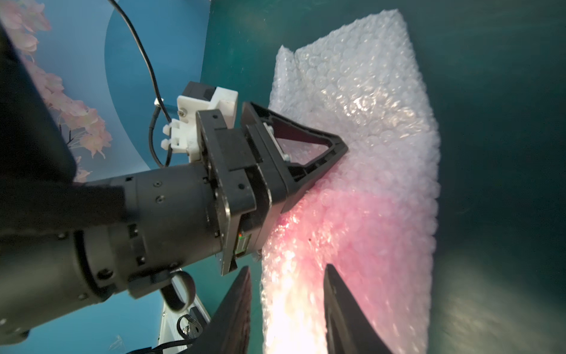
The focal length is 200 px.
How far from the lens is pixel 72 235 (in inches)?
3.41

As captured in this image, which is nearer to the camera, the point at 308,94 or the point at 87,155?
the point at 308,94

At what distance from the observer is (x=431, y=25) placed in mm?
153

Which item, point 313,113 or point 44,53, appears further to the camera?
point 44,53

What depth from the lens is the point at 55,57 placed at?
0.391 metres

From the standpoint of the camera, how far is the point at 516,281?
0.115 meters

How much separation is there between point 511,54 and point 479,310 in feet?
0.485

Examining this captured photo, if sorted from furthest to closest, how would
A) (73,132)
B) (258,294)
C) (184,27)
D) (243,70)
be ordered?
(184,27) > (73,132) > (243,70) > (258,294)

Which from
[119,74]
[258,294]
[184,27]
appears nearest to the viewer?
[258,294]

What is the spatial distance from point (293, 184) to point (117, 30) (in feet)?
1.976

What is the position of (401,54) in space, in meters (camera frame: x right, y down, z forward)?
(0.093, -0.090, 0.155)

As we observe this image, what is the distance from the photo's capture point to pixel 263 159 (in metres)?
0.108

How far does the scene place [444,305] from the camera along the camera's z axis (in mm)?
137

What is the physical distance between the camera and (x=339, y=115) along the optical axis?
0.553ft

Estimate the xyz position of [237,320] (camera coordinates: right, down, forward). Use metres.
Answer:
(-0.016, 0.046, 0.071)

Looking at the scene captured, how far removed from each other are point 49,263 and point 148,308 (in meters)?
0.651

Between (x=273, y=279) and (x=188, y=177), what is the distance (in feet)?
0.273

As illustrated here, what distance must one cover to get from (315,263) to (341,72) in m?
0.147

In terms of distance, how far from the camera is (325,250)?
14.0 cm

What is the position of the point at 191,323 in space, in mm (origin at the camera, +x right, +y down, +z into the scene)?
(-173, 257, 387)

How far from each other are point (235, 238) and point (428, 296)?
0.138m

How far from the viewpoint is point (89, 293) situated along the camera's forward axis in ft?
0.295
